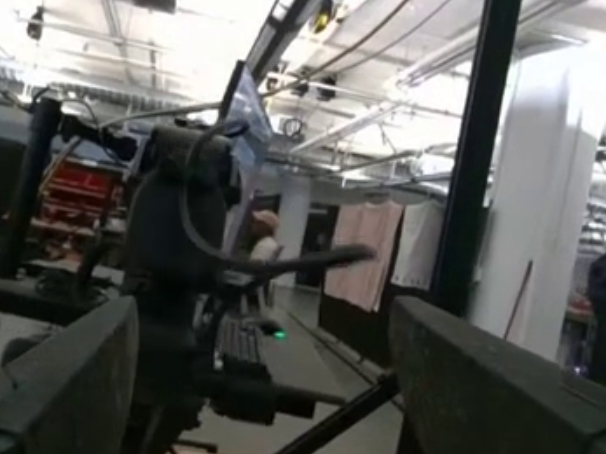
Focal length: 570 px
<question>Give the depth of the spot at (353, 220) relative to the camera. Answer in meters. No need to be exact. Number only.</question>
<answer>5.80</answer>
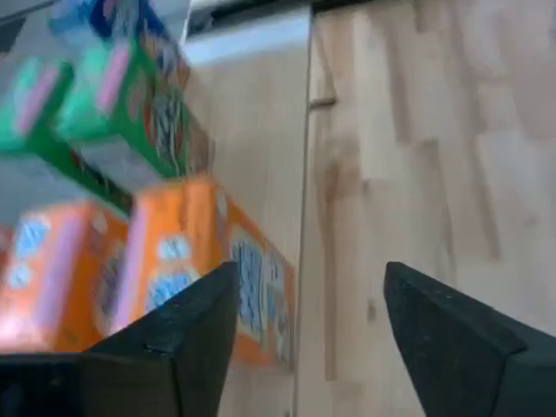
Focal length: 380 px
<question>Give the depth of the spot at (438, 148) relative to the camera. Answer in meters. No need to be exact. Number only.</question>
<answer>0.44</answer>
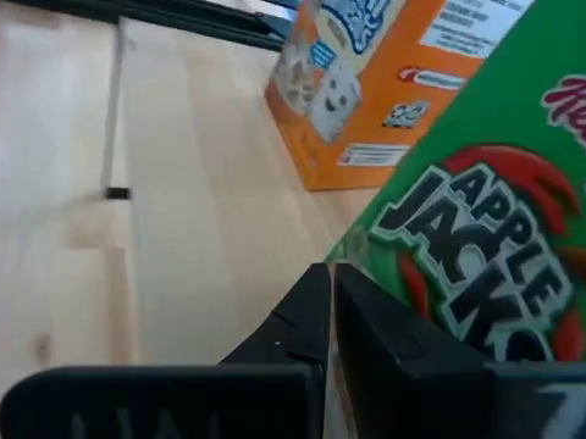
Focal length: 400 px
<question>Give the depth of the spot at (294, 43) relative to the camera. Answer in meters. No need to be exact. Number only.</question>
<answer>0.19</answer>
